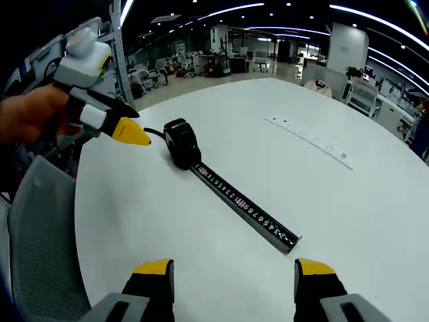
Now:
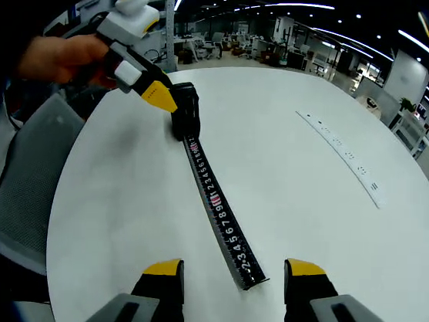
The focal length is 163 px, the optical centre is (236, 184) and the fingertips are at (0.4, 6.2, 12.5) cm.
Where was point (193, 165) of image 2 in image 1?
[210, 184]
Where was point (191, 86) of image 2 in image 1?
[184, 121]
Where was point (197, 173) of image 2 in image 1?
[217, 189]
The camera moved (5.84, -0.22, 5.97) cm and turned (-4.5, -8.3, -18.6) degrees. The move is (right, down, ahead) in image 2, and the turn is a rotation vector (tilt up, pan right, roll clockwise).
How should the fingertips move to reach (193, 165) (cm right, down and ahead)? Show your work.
Same point in image 1: (210, 184)
Lens distortion: small
With the camera's turn undone = (210, 184) rotated by (4.5, 8.3, 18.6) degrees = (237, 167)
Parallax in x = 237 - 193 = 44 px
Pixels from centre = 237 - 236 = 1 px
Depth = (focal length * move right - pixels from centre * move ahead) / parallax = (163 * 5.84 - 1 * 5.97) / 44 = (951.92 - 5.97) / 44 = 945.95 / 44 = 21.5 cm
Right of the camera = (x - centre x) * depth / focal length = (193 - 236) * 21.5 / 163 = -5.7 cm
Down from the camera = (y - centre y) * depth / focal length = (165 - 184) * 21.5 / 163 = -2.5 cm
Offset = (right, down, depth) - fingertips = (-5.7, -2.5, 21.5) - (0.4, 6.2, 12.5) = (-6.1, -8.7, 9.0) cm
If I closed now, would that point be between the fingertips? no
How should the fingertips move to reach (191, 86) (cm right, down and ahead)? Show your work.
Same point in image 1: (184, 121)
Lens distortion: too large to triangulate
Estimated depth: about 21.5 cm
Right of the camera: about -7.1 cm
Down from the camera: about -15.3 cm
Offset = (right, down, depth) - fingertips = (-7.1, -15.3, 21.5) - (0.4, 6.2, 12.5) = (-7.5, -21.5, 9.0) cm
If I closed now, would that point be between the fingertips? no
